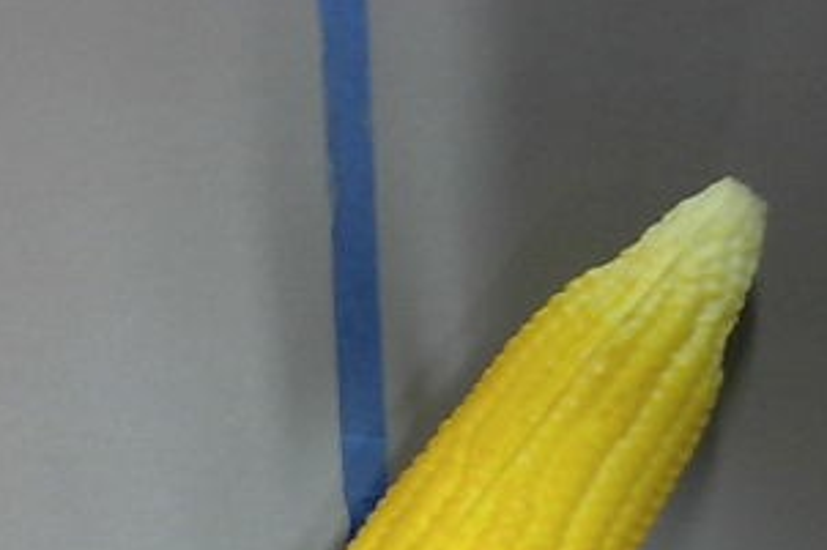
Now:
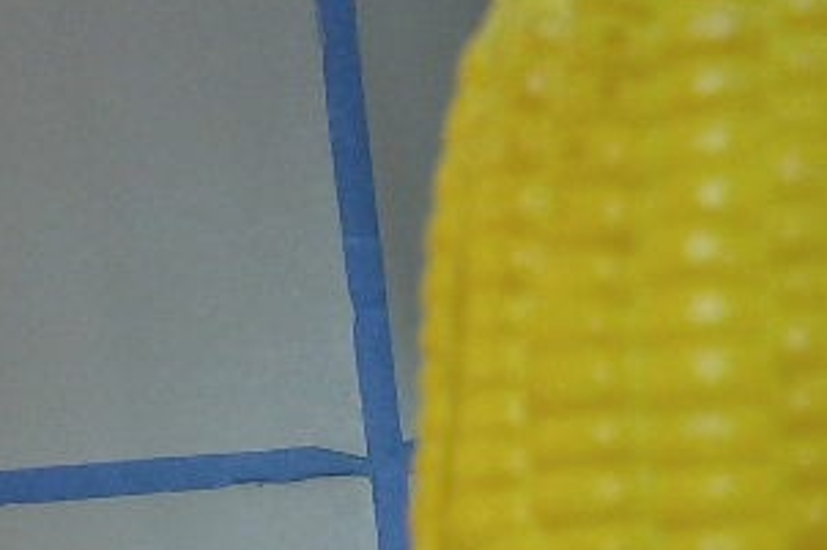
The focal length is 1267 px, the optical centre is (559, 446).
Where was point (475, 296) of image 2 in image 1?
moved
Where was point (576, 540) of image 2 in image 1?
moved
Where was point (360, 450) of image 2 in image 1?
out of view
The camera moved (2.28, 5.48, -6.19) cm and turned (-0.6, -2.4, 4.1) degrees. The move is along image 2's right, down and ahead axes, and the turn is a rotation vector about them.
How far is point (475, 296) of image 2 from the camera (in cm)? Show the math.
Match in image 1: it moved, so can't triangulate
Depth by eye ≈ 9.7 cm
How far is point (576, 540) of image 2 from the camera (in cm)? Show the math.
Match in image 1: it moved, so can't triangulate
Depth by eye ≈ 9.1 cm
